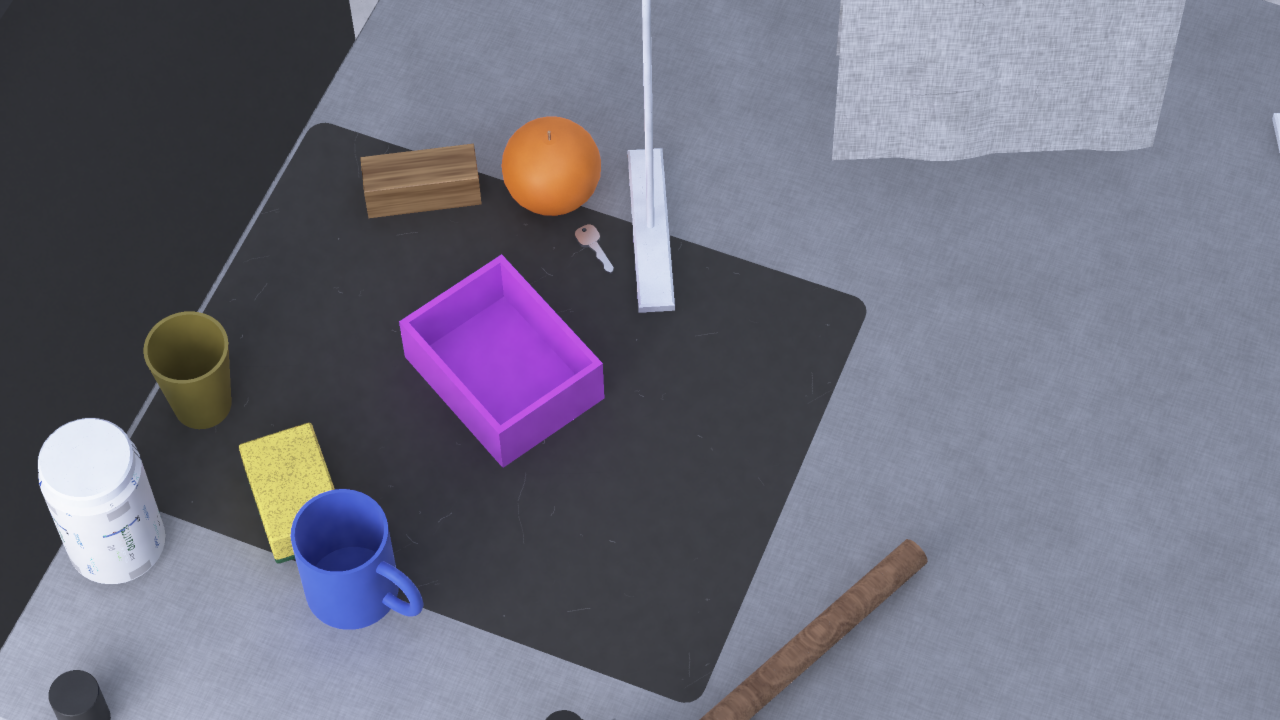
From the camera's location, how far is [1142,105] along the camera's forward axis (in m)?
2.199

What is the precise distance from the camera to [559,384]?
225.5cm

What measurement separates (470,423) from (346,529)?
5.56 inches

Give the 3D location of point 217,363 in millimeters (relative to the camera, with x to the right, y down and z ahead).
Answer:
(-341, 3, 2234)

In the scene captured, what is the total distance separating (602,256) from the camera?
7.610ft

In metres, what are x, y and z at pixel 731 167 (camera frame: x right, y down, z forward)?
(0.078, -0.165, 2.370)

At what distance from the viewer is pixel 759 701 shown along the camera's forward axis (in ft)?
6.848

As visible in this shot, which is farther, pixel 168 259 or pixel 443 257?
pixel 168 259

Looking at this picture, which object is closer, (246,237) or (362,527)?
(362,527)

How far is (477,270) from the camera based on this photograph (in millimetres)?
2253

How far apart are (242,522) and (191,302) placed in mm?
742

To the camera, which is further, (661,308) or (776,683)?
(661,308)

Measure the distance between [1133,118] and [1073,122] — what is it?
0.156 ft

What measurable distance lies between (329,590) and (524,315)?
1.044ft

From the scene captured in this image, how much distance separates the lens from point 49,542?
2.747m

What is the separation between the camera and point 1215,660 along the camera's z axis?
6.962 ft

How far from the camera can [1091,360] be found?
7.427ft

